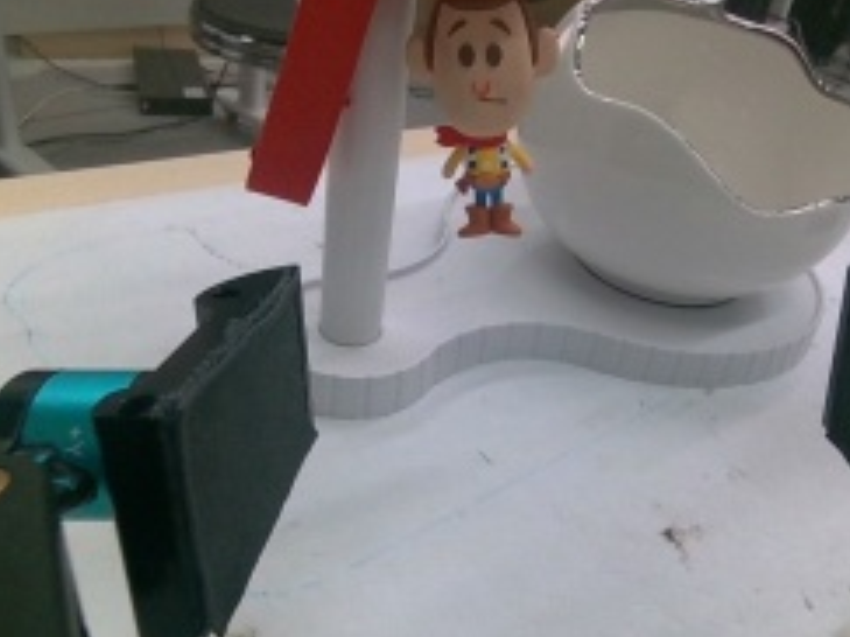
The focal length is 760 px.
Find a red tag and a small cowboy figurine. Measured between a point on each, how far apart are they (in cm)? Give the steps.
Red tag: at (309, 124), depth ≈ 18.4 cm
Small cowboy figurine: at (480, 54), depth ≈ 17.7 cm
Gap across the image ≈ 4.4 cm
Depth gap = 18.4 - 17.7 = 0.7 cm
Distance = √(gap across the image² + depth gap²) = √(4.4² + 0.7²) = 4.5 cm
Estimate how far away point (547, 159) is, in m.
0.272
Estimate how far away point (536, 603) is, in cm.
18.9
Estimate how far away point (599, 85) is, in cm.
32.4
